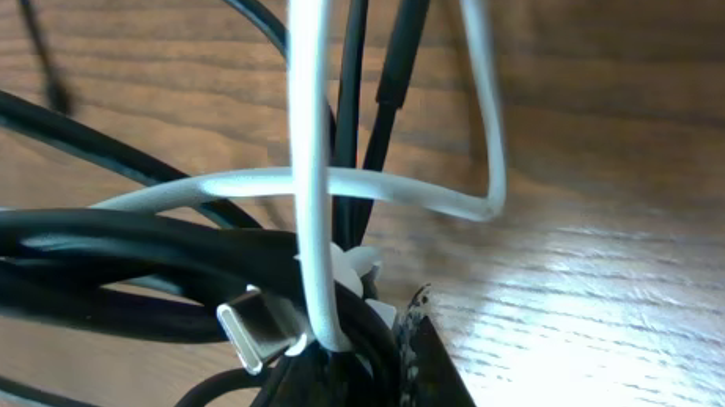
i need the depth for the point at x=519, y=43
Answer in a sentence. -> I'd say 13.7 cm.
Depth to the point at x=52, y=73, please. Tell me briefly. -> About 26.8 cm.
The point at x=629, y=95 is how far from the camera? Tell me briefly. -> About 12.4 cm.
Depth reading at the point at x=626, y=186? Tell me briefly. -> Roughly 12.7 cm from the viewpoint.
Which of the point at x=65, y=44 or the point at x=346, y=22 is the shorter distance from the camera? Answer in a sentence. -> That would be the point at x=346, y=22.
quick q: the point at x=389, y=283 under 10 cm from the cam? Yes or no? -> no
